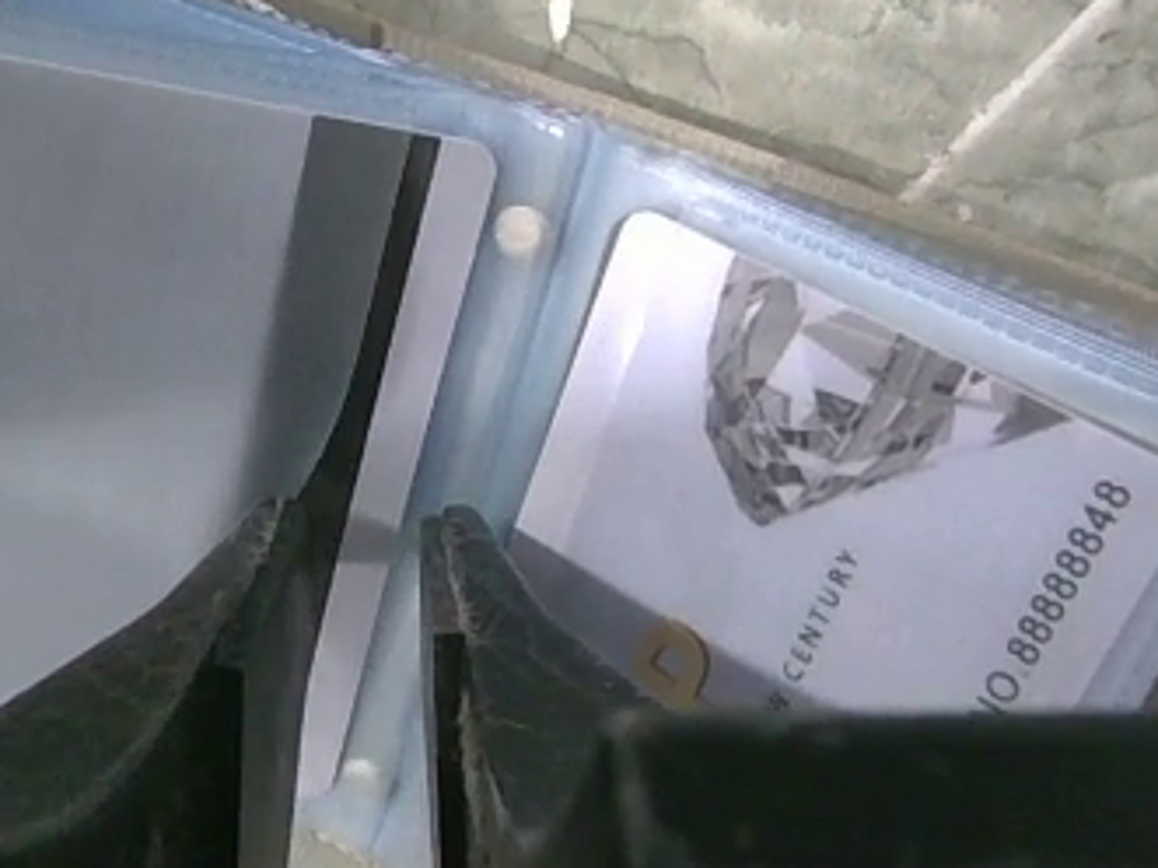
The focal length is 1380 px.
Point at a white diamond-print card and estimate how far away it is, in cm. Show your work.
Position in the image: (792, 505)
Endpoints: (557, 407), (1101, 664)
Apparent size = √((1101 - 557)² + (664 - 407)²) = 602 px
Actual size ≈ 5.3 cm
Depth = focal length × actual size / apparent size = 1380 × 5.3 / 602 = 12.1 cm
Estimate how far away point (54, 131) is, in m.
0.13
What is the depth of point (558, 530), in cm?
13.9
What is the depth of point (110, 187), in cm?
13.2
